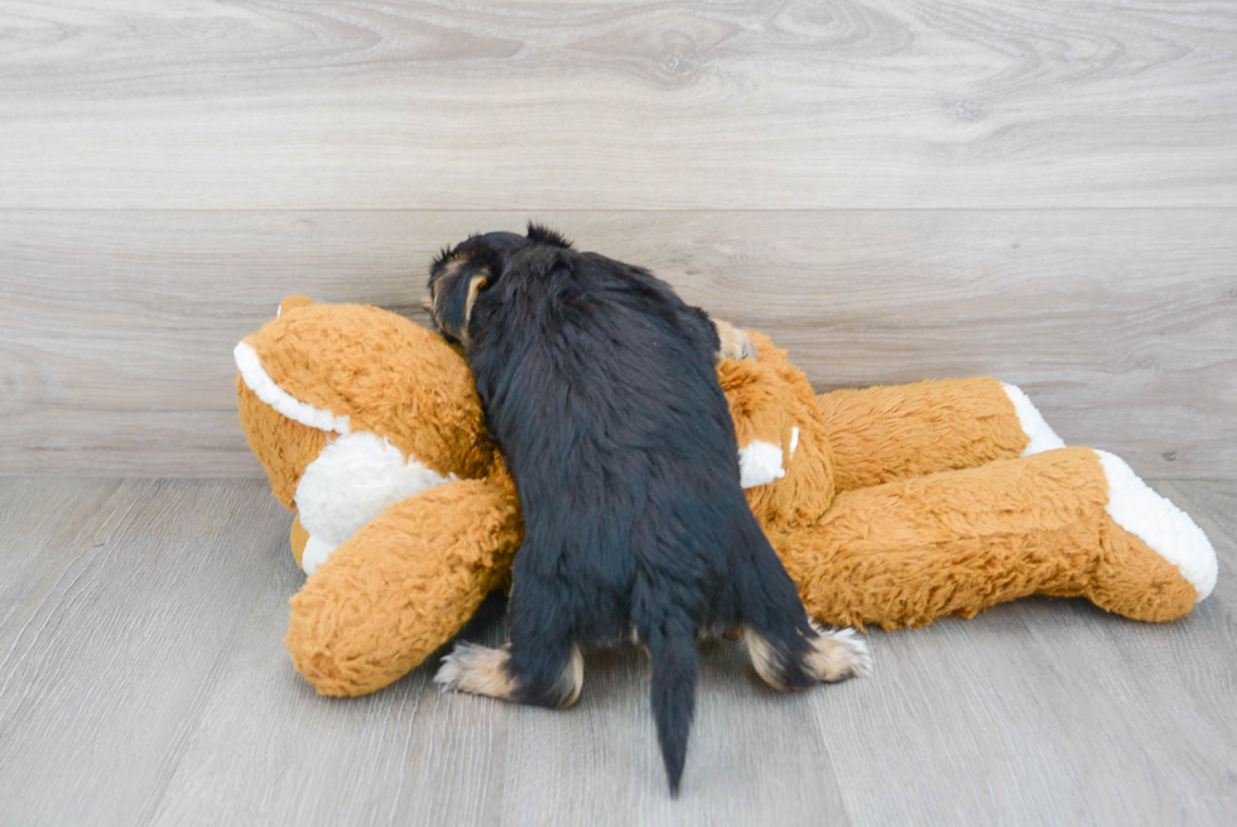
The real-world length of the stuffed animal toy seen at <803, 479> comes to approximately 56.0 cm.
